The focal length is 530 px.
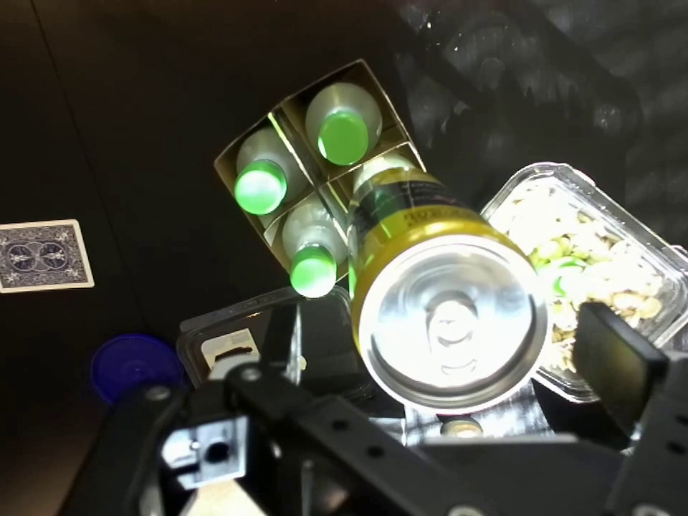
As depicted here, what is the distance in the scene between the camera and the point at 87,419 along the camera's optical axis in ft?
1.76

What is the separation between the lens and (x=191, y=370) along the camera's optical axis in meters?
0.51

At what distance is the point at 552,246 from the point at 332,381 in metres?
0.24

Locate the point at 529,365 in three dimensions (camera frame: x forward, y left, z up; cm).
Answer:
(17.4, -6.1, -3.6)

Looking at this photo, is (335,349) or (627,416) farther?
(335,349)

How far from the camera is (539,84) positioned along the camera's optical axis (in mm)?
416

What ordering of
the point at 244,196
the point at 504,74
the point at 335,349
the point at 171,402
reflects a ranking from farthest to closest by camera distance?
the point at 335,349 → the point at 504,74 → the point at 244,196 → the point at 171,402

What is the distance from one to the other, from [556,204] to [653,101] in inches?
4.94

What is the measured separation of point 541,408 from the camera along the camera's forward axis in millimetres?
501

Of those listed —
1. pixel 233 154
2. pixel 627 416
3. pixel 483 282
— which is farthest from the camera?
pixel 233 154

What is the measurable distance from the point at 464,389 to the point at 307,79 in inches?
12.20

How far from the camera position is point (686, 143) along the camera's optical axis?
16.86 inches

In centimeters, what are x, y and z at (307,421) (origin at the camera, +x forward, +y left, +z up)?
(9.2, 0.6, -2.9)

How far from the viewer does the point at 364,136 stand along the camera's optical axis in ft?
0.88

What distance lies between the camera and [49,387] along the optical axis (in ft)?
1.72

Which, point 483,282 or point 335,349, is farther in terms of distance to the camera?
point 335,349

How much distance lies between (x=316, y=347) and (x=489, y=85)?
275mm

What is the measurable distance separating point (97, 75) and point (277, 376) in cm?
39.3

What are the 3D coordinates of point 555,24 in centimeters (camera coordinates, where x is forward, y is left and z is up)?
(40.1, -16.1, 17.8)

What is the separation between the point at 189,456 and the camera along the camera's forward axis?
11.1 centimetres

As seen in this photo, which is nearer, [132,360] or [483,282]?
[483,282]

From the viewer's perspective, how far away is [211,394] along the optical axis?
0.12 m

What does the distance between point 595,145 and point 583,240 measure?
90mm
